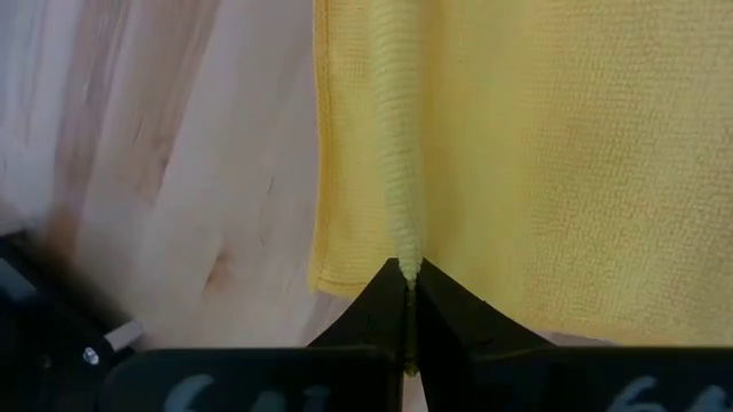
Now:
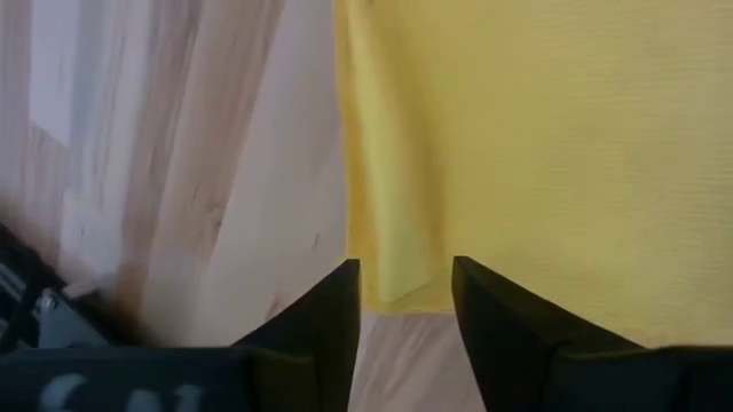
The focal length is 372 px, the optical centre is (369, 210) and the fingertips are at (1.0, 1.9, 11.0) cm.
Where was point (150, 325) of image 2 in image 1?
[84, 274]
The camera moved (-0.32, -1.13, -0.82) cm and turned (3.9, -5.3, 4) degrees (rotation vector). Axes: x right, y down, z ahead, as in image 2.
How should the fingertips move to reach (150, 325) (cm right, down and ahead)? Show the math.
Same point in image 1: (84, 274)
Lens distortion: small
Without the rotation = (84, 274) rotated by (-3.9, 5.3, -4) degrees = (137, 313)
Shift in x = 137 - 150 = -13 px
Pixels from centre = 137 - 369 = -232 px
Depth = (focal length * move right - pixels from centre * move ahead) / shift = (372 * (-0.32) - (-232) * (-0.82)) / (-13) = (-119.04 - 190.24) / (-13) = -309.28 / (-13) = 23.8 cm
Right of the camera ≈ -14.2 cm
Down from the camera ≈ 7.5 cm
From the fingertips = (right, down, depth) - fingertips = (-14.2, 7.5, 23.8) - (1.0, 1.9, 11.0) = (-15.2, 5.6, 12.8) cm
Would the fingertips close on that exact spot? no
